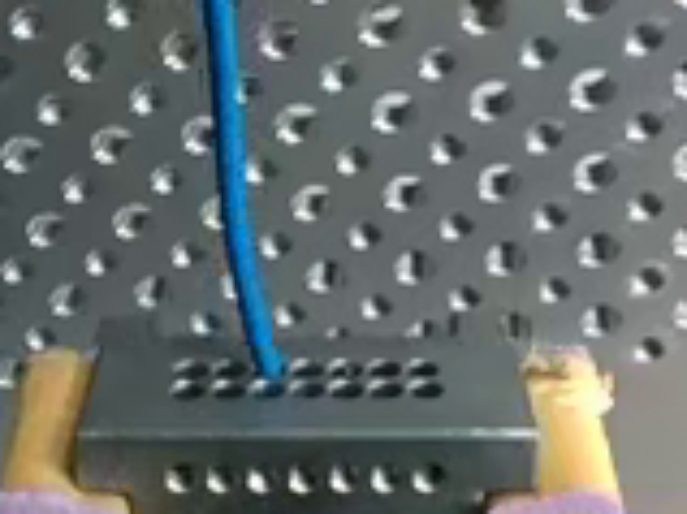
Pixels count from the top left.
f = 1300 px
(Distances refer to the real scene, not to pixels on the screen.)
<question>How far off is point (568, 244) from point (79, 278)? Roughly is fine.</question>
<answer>110 mm</answer>
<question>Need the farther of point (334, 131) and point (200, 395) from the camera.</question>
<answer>point (334, 131)</answer>
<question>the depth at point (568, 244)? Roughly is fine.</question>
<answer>285 mm</answer>
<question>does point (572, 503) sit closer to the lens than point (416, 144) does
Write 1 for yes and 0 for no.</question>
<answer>1</answer>
